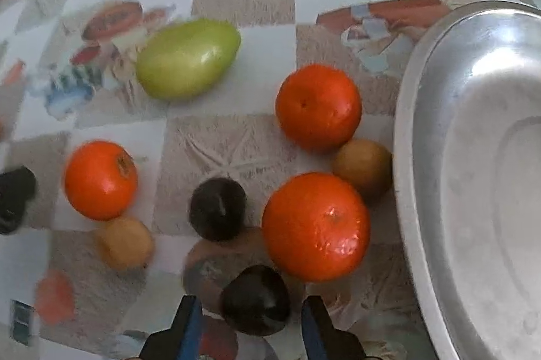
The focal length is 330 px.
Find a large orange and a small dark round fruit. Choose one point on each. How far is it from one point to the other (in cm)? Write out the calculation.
Large orange: pixel (317, 217), depth ≈ 10.6 cm
Small dark round fruit: pixel (255, 301), depth ≈ 11.6 cm
Offset in the image plane ≈ 3.7 cm
Depth offset = 11.6 − 10.6 = 1.0 cm
Straight-line distance = √(offset in the image plane² + depth offset²) = √(3.7² + 1.0²) = 3.8 cm
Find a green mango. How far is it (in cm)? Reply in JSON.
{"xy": [183, 60], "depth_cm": 13.4}
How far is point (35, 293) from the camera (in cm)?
15.5
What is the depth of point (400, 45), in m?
0.148
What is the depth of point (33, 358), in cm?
14.7
